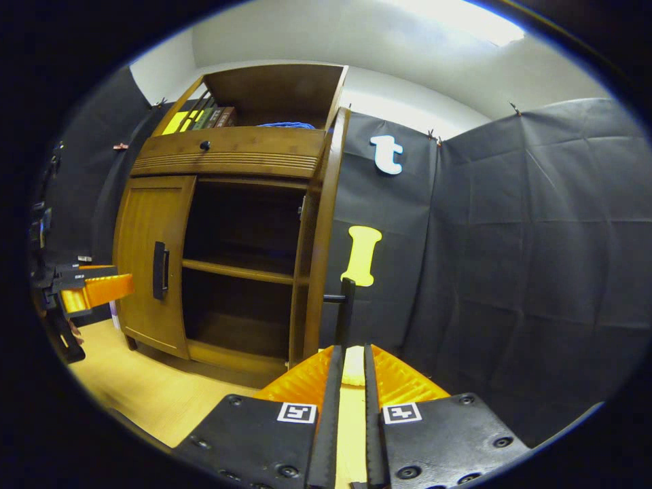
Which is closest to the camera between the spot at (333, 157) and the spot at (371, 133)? spot at (333, 157)
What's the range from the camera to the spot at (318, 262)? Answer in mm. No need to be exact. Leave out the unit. 163
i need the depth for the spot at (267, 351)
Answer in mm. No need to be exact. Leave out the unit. 598
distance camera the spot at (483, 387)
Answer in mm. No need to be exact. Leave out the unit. 493
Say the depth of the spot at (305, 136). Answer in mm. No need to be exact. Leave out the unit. 460
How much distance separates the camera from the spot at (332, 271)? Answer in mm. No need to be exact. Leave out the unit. 1093
